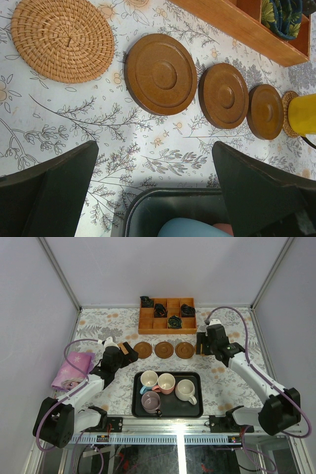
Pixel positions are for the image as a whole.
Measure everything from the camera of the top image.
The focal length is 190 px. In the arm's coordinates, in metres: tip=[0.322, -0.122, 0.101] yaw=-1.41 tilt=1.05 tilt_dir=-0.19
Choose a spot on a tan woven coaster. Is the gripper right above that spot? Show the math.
Tan woven coaster: at (61, 39)
Where the gripper would land: (116, 142)
Offset right in the picture ~ -0.063 m
Offset up in the picture ~ 0.105 m
Picture right, in the arm's axes = (cos(yaw), sin(yaw)) = (cos(-1.41), sin(-1.41)) = (0.160, -0.987)
Picture up, in the arm's axes = (-sin(yaw), cos(yaw)) = (0.987, 0.160)
Move = offset right * picture right + offset up * picture up = -0.063 * (0.160, -0.987) + 0.105 * (0.987, 0.160) = (0.094, 0.079) m
Target = tip + move = (0.322, -0.122) + (0.094, 0.079) = (0.416, -0.043) m
Length of the move = sqrt(0.094**2 + 0.079**2) = 0.123 m
Lined up (within 0.02 m)? 0.123 >= 0.02, so no
